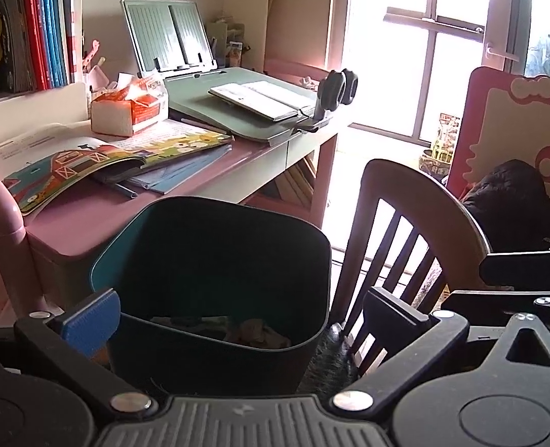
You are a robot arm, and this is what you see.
Question: Find a green reading stand. Give the pixel, then the depth in cm. It may not be in the frame, in which case answer none.
Answer: column 200, row 97, 79.6 centimeters

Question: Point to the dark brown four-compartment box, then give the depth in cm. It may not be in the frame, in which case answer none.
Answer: none

Question: Would you say the pink desk seen at column 84, row 217 sits under 80 centimeters away from the camera? (Y/N)
It may not be in the frame, in which case answer none.
Answer: Y

Question: Give a pixel on a wooden chair, and its distance along the optical axis in cm. It may not be in the frame, in which case answer none.
Answer: column 413, row 237, 57.0 centimeters

Question: Measure point column 17, row 216 to point column 422, row 162, straight line. Report lengths in cm.
Answer: 280.4

Question: Compare the depth of point column 448, row 39 and point column 158, row 203; which is closer to the camera?
Answer: point column 158, row 203

